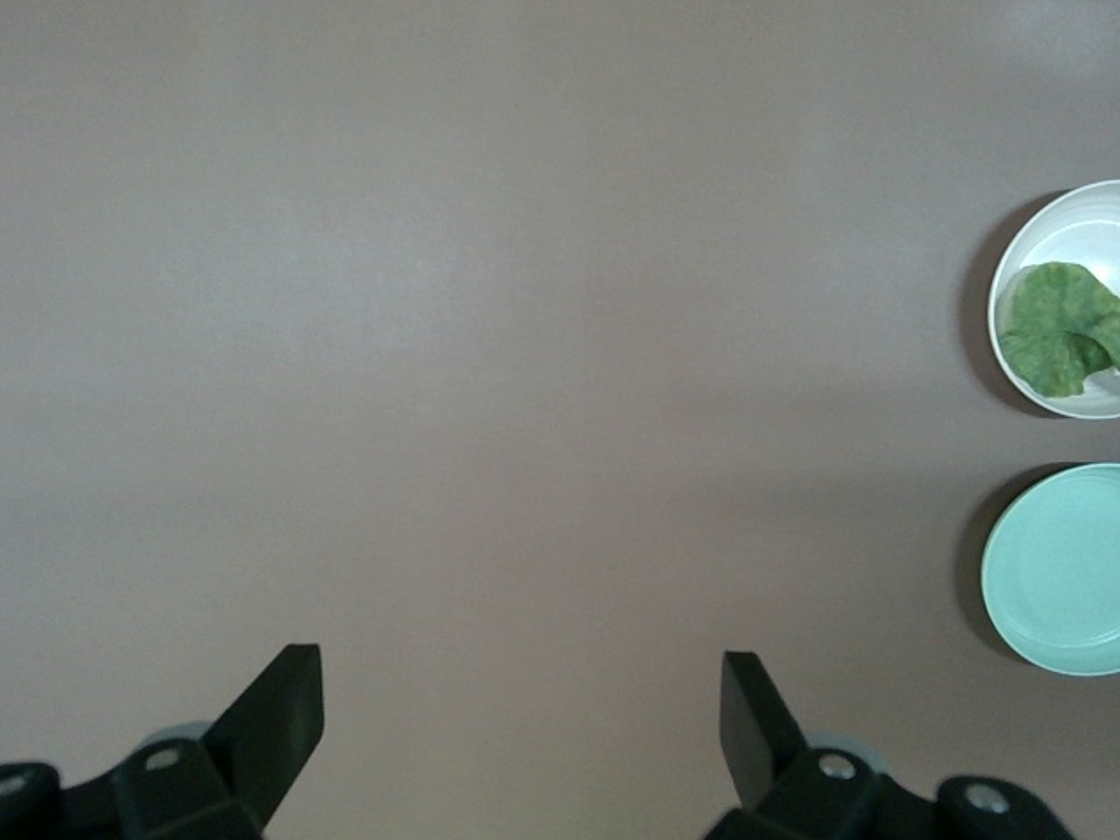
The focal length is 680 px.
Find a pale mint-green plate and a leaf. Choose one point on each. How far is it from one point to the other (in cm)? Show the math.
Pale mint-green plate: at (1052, 555), depth ≈ 61.5 cm
Leaf: at (1059, 340), depth ≈ 58.3 cm
Gap in the image plane ≈ 19.4 cm
Depth gap = 61.5 - 58.3 = 3.2 cm
Total distance = sqrt(gap in the image plane^2 + depth gap^2) = sqrt(19.4^2 + 3.2^2) = 19.7 cm
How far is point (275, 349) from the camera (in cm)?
62.2
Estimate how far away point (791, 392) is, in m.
0.61
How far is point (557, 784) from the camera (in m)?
0.68
